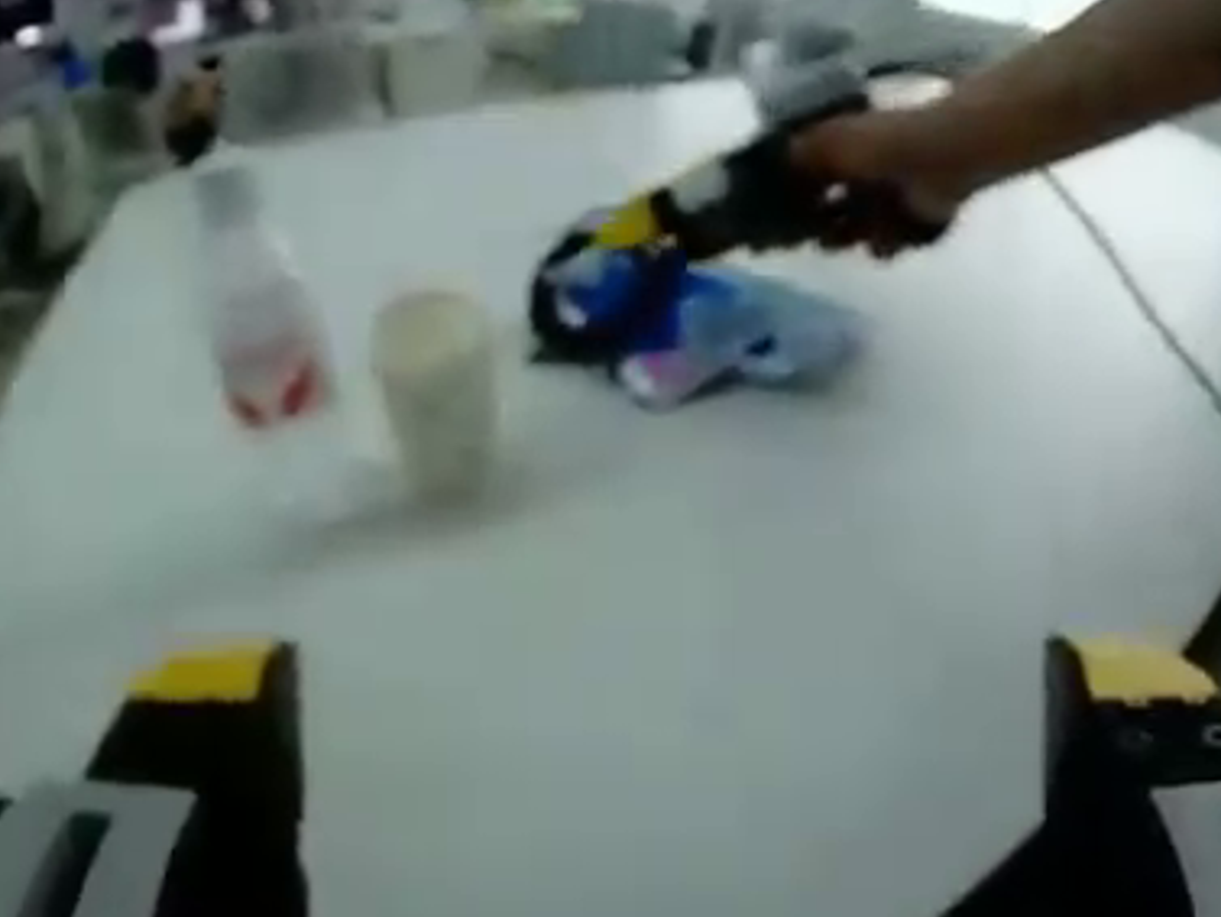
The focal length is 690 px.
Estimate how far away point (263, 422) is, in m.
0.263
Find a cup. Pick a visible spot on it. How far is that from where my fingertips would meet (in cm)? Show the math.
Where the fingertips would meet: pixel (648, 629), depth ≈ 12.4 cm
Cup: pixel (429, 348), depth ≈ 29.1 cm
Ahead = object depth − fingertip depth = 29.1 − 12.4 = 16.7 cm
Right of the fingertips ≈ -9.9 cm
Down from the fingertips ≈ -5.7 cm
Straight-line distance = √(ahead² + right² + down²) = √(16.7² + (-9.9)² + (-5.7)²) = 20.2 cm
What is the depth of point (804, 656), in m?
0.251
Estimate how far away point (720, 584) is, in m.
0.283
